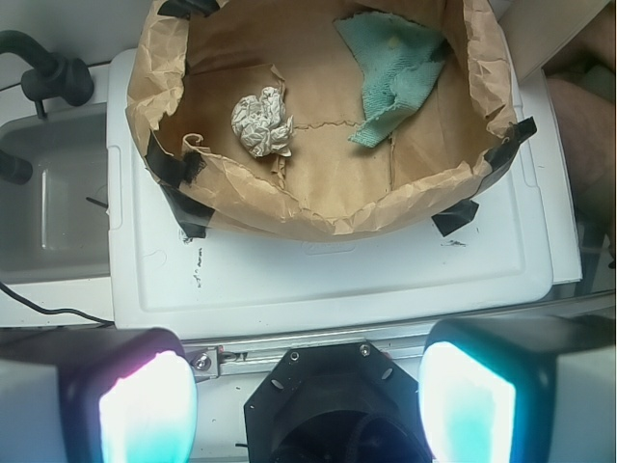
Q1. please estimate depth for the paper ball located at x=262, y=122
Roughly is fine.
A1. 10 in

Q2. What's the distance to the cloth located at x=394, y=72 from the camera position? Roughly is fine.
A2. 11 in

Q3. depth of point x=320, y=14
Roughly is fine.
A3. 11 in

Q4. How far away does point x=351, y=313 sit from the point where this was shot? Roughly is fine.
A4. 11 in

